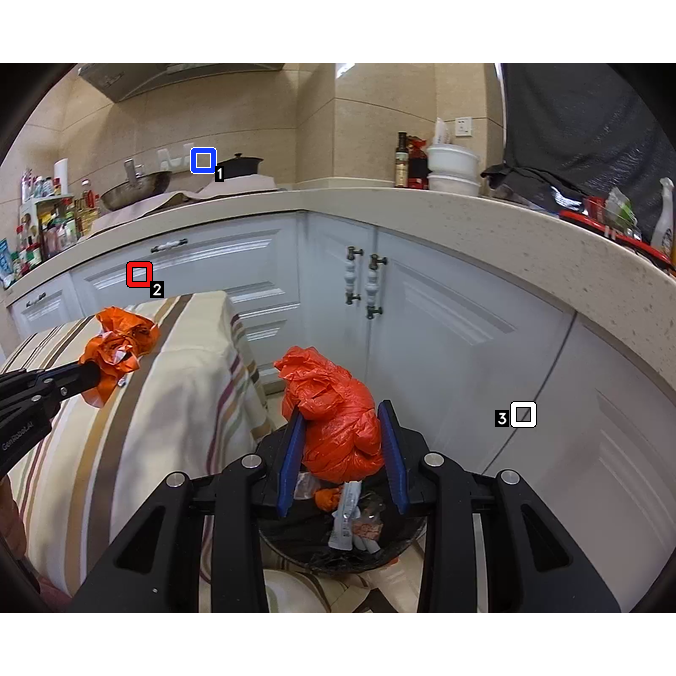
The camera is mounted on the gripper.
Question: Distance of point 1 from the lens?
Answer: 84.6 cm

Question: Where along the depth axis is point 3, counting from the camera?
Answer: 22.4 cm

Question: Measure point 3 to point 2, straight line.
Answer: 91.6 cm

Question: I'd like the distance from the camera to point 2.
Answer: 57.4 cm

